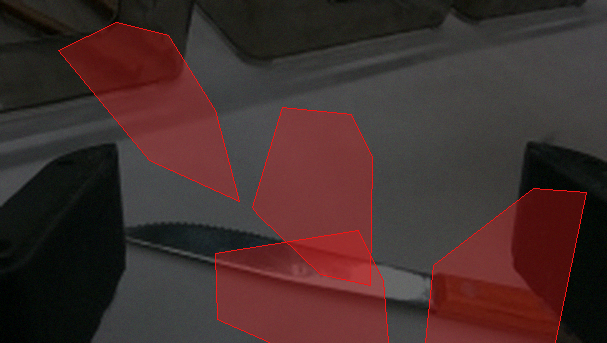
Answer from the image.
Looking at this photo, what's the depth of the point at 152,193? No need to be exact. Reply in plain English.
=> Maybe 19 cm.
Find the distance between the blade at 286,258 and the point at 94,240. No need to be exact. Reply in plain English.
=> 11 cm or so.
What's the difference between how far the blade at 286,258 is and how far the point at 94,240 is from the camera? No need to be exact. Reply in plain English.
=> The blade at 286,258 sits 10 cm further back.
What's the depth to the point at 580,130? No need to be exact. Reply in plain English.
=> 30 cm.
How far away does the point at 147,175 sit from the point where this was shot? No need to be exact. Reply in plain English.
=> Roughly 20 cm.
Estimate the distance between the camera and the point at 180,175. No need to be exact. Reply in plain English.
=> Roughly 20 cm.
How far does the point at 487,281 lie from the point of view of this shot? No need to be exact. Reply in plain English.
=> Roughly 19 cm from the viewpoint.
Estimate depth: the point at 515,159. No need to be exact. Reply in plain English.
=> I'd say 26 cm.
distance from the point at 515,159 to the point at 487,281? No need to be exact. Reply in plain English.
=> 9 cm
